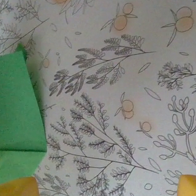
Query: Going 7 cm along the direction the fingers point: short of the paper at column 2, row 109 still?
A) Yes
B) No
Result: A
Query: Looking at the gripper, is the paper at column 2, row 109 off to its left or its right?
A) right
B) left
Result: B
